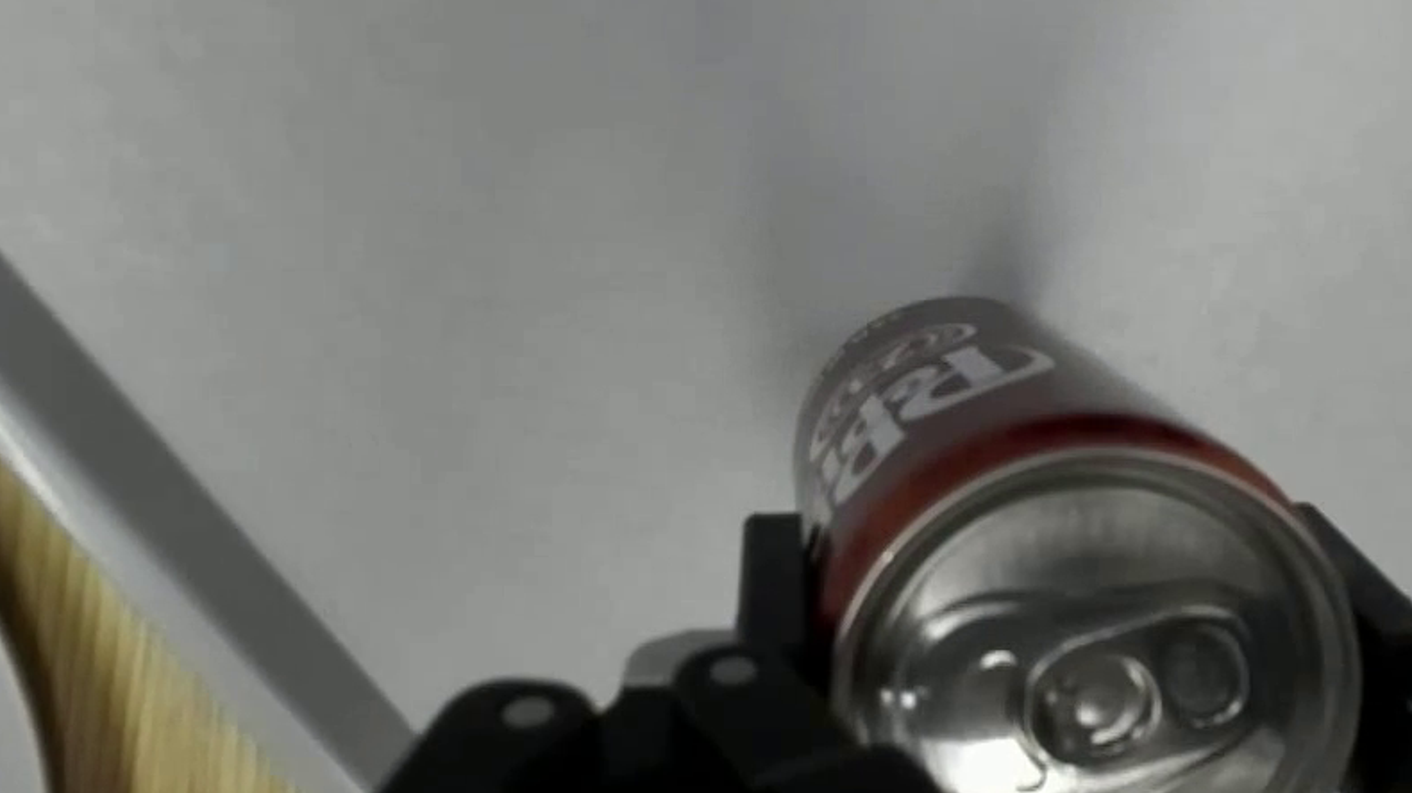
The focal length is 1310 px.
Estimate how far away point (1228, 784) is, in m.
0.14
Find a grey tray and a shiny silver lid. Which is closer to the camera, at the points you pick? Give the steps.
Grey tray: at (372, 150), depth: about 25.5 cm
Shiny silver lid: at (1094, 651), depth: about 13.6 cm
Depths: 13.6 < 25.5
Closer to the camera: shiny silver lid
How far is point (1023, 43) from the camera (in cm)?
25.3
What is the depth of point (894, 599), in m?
0.14
